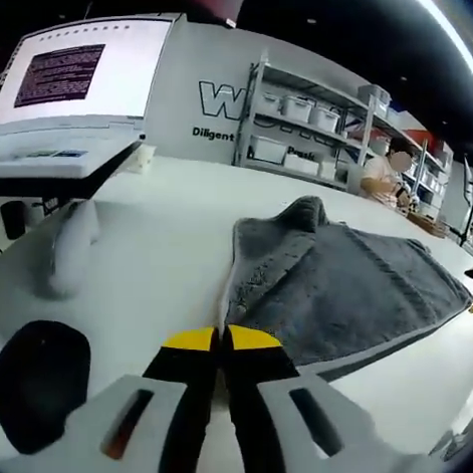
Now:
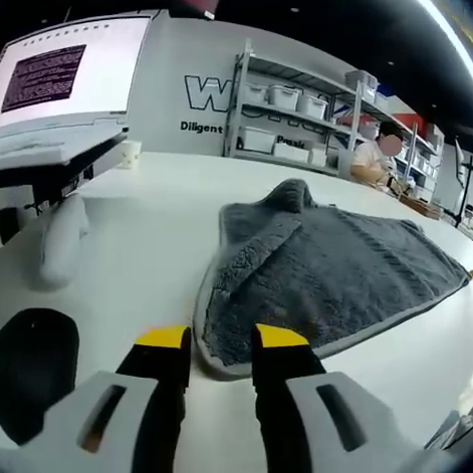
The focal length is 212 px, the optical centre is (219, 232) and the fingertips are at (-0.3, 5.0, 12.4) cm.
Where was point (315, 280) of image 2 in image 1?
[327, 300]
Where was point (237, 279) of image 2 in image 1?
[252, 295]
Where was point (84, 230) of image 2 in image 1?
[95, 238]
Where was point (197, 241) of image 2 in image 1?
[209, 254]
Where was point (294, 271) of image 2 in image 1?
[307, 290]
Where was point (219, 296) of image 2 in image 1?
[236, 310]
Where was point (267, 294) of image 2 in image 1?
[281, 312]
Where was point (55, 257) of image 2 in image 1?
[65, 266]
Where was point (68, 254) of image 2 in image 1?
[79, 263]
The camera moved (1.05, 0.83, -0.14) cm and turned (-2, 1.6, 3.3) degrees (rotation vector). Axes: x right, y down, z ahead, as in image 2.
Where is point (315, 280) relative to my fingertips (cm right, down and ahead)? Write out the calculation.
Same point in image 1: (327, 300)
Lens distortion: too large to triangulate
Depth by eye ≈ 20.1 cm
Right of the camera ≈ 10.1 cm
Down from the camera ≈ 5.0 cm
From the fingertips = (right, down, depth) − fingertips = (10.1, 5.0, 20.1) − (-0.3, 5.0, 12.4) = (10.4, 0.0, 7.7) cm
Between the fingers? no
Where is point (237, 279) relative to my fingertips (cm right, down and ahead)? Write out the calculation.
Same point in image 1: (252, 295)
Lens distortion: too large to triangulate
Depth by eye ≈ 18.0 cm
Right of the camera = (x − centre x) × depth ÷ focal length = (237 − 219) × 18.0 ÷ 212 = 1.5 cm
Down from the camera = (y − centre y) × depth ÷ focal length = (279 − 232) × 18.0 ÷ 212 = 4.0 cm
From the fingertips = (right, down, depth) − fingertips = (1.5, 4.0, 18.0) − (-0.3, 5.0, 12.4) = (1.8, -1.0, 5.6) cm
Between the fingers? no
